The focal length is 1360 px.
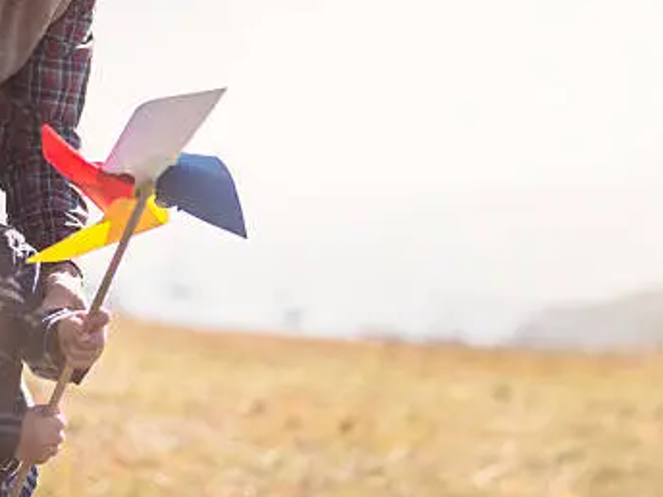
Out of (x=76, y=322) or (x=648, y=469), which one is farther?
(x=648, y=469)

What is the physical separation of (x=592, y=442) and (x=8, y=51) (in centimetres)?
631

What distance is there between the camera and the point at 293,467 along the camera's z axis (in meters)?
7.65

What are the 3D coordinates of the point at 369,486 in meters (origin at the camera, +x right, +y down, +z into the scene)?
(0.20, 1.28, 7.43)

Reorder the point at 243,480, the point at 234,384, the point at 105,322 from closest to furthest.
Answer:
the point at 105,322
the point at 243,480
the point at 234,384

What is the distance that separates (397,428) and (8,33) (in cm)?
637

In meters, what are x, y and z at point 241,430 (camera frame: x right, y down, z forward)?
(-0.55, 1.11, 8.33)

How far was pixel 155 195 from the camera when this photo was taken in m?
2.52

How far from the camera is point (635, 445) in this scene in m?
8.12

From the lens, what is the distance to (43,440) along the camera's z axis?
7.51 ft

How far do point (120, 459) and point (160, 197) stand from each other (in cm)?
423

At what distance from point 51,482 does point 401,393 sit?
4.72m

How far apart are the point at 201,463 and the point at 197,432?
2.43 feet

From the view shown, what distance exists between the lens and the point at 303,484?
725cm

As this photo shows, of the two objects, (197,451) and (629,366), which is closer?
(197,451)

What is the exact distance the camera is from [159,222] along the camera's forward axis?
8.27ft

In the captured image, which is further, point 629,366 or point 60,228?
point 629,366

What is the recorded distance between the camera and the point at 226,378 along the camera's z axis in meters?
9.72

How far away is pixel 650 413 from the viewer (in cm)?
899

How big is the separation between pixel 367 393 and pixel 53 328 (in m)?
7.47

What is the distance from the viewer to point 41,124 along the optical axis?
2985 millimetres

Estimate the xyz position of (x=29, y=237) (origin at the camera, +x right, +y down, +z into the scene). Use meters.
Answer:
(-0.64, -0.02, 2.88)

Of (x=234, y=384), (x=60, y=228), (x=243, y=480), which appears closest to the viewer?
(x=60, y=228)
